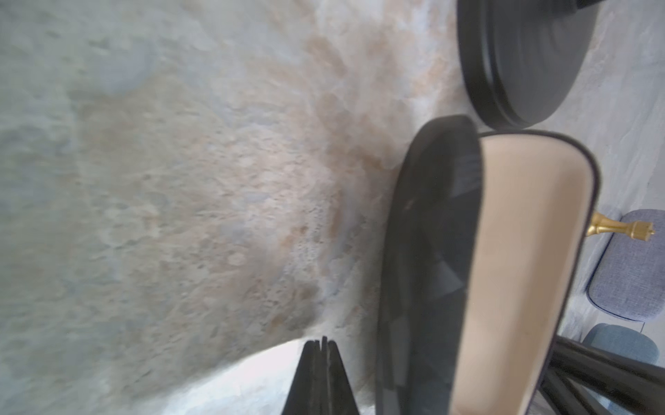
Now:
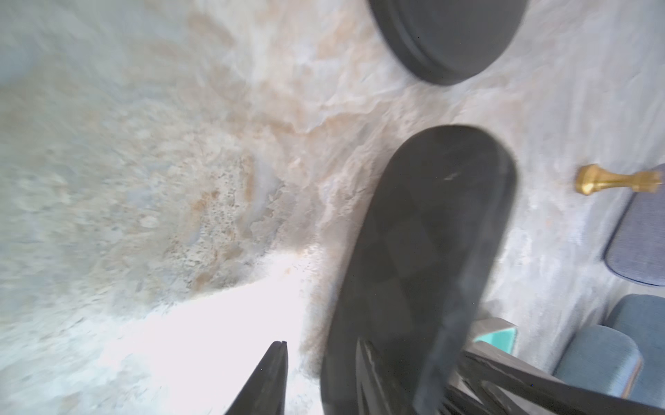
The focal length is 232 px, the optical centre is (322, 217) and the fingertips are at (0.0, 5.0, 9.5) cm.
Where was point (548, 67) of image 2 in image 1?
[574, 120]
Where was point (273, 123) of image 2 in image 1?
[365, 157]
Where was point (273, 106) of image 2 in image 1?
[368, 140]
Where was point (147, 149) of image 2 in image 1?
[248, 179]
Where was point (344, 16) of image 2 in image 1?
[438, 57]
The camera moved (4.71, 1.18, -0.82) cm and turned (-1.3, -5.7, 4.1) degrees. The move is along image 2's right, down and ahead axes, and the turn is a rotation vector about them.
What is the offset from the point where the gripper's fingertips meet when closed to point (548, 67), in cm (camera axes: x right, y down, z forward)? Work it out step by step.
Match in image 1: (574, 120)
Lens distortion: small
Without the rotation = (574, 120) rotated by (1.3, 5.7, -4.1) degrees = (625, 80)
Parallax in x = 625 - 548 = 77 px
Pixels from centre = 625 - 322 = 303 px
Depth = (focal length · move right - pixels from centre · move ahead) / parallax = (232 · 4.71 - 303 · (-0.82)) / 77 = (1092.72 - (-248.46)) / 77 = 1341.18 / 77 = 17.4 cm
Right of the camera ≈ 16.9 cm
Down from the camera ≈ -10.6 cm
From the fingertips = (right, down, depth) - fingertips = (16.9, -10.6, 17.4) - (0.0, 5.0, 9.5) = (16.9, -15.6, 7.9) cm
Between the fingers? no
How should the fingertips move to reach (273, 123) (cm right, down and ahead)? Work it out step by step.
Match in image 1: (365, 157)
Lens distortion: small
Without the rotation = (365, 157) rotated by (1.3, 5.7, -4.1) degrees = (385, 146)
Parallax in x = 385 - 273 = 112 px
Pixels from centre = 385 - 322 = 63 px
Depth = (focal length · move right - pixels from centre · move ahead) / parallax = (232 · 4.71 - 63 · (-0.82)) / 112 = (1092.72 - (-51.66)) / 112 = 1144.38 / 112 = 10.2 cm
Right of the camera ≈ -2.2 cm
Down from the camera ≈ -3.9 cm
From the fingertips = (right, down, depth) - fingertips = (-2.2, -3.9, 10.2) - (0.0, 5.0, 9.5) = (-2.2, -8.9, 0.7) cm
Between the fingers? no
